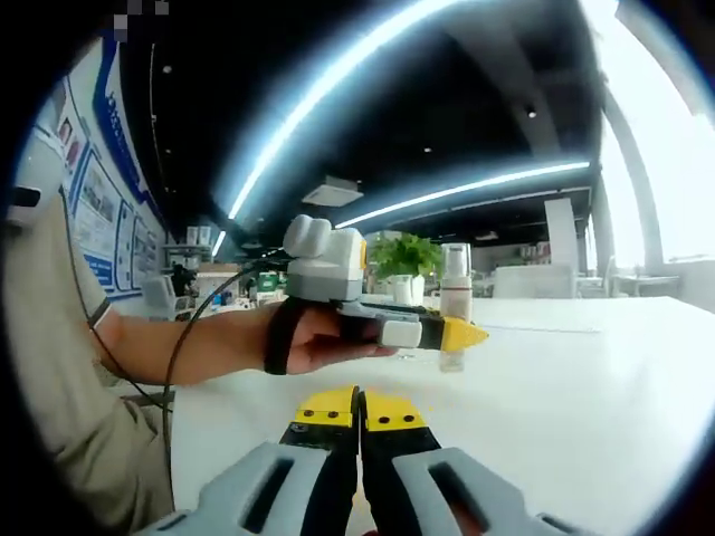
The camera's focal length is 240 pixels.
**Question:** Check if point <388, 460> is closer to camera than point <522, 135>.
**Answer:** Yes.

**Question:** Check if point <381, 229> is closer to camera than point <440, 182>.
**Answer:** No.

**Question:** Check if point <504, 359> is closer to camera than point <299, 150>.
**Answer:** Yes.

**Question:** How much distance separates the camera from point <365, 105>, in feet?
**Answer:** 6.8 feet.

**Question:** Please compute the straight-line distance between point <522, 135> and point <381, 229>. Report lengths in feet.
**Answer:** 13.2 feet.

